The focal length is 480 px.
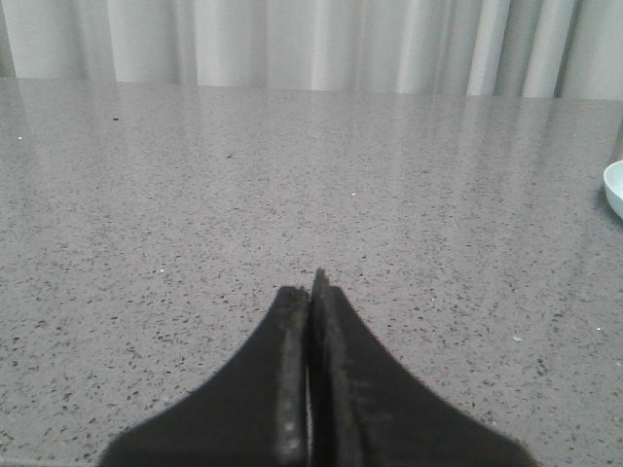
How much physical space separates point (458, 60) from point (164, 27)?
446 millimetres

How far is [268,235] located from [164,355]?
0.117 meters

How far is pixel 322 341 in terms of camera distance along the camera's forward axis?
0.097 m

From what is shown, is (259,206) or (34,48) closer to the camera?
(259,206)

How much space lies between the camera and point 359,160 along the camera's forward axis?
0.452 meters

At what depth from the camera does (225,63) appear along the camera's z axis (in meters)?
0.727

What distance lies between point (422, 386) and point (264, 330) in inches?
1.32

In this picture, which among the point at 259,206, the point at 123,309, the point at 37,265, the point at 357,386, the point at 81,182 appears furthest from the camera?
the point at 81,182

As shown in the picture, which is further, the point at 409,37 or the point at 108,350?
the point at 409,37

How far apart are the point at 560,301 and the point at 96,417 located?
0.229m

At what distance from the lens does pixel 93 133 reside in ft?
1.651

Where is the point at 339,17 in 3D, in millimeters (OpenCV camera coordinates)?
(39, -285, 701)

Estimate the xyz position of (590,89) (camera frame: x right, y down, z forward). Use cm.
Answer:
(42.6, -18.7, 73.8)

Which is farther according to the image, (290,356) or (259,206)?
(259,206)

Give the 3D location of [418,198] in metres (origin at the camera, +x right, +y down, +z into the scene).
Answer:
(0.082, -0.010, 0.372)

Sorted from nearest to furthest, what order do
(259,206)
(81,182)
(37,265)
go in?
(37,265) → (259,206) → (81,182)

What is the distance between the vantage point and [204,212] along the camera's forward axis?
13.46 inches

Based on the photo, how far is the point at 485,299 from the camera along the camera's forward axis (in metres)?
0.257

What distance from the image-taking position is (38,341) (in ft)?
0.720

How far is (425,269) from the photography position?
28.2 centimetres

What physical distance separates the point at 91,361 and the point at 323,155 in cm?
30.0

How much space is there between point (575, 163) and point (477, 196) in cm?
14.5

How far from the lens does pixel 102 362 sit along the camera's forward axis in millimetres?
208
